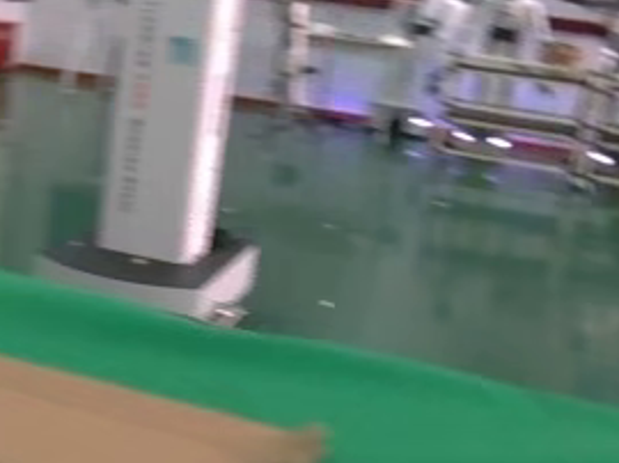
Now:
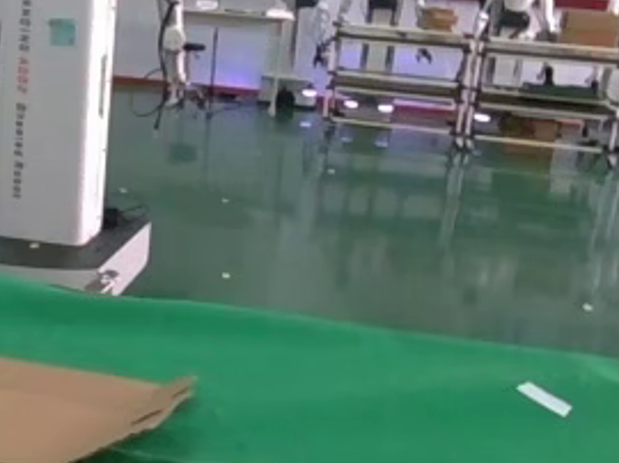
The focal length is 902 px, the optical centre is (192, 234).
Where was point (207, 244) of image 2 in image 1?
[309, 270]
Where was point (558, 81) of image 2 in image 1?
out of view
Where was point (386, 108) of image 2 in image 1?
[501, 143]
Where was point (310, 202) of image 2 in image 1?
[415, 234]
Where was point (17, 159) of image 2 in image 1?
[127, 174]
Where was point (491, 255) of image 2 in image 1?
[604, 302]
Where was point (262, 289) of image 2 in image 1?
[363, 321]
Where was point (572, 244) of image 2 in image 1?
out of view
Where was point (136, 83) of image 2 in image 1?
[247, 103]
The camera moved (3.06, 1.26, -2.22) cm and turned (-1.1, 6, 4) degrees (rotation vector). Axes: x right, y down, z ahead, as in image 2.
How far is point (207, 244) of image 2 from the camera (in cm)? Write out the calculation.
In image 1: (309, 270)
Lens distortion: small
With the camera's turn undone = (309, 270) rotated by (1.1, -6, -4) degrees = (216, 248)
Parallax in x = 216 − 207 = 9 px, too small to triangulate
Depth by eye ≈ 367.6 cm
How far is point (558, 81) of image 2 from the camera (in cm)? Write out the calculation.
In image 1: out of view, so can't triangulate
Depth by eye ≈ 589.1 cm
